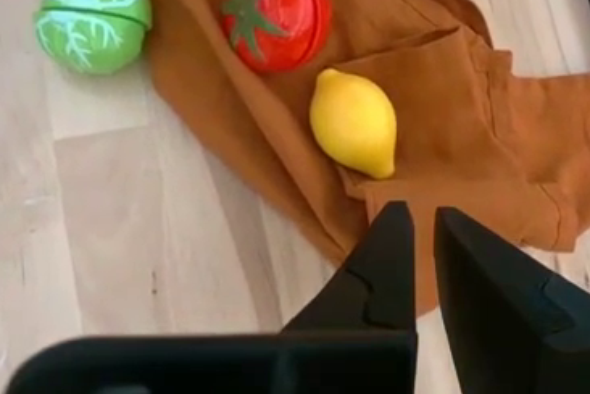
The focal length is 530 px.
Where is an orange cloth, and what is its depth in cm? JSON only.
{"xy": [502, 150], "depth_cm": 29.6}
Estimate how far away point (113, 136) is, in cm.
26.8
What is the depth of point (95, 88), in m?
0.270
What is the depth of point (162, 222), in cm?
26.6
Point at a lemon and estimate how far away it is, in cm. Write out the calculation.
Location: (353, 121)
Opposite edges: (353, 75), (353, 168)
Span in the image = 168 - 75 = 93 px
Physical span ~ 4.7 cm
Distance = focal length * physical span / span in the image = 530 * 4.7 / 93 = 26.8 cm
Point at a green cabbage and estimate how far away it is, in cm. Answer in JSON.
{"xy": [92, 18], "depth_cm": 23.6}
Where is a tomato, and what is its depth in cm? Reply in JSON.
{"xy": [278, 13], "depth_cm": 24.5}
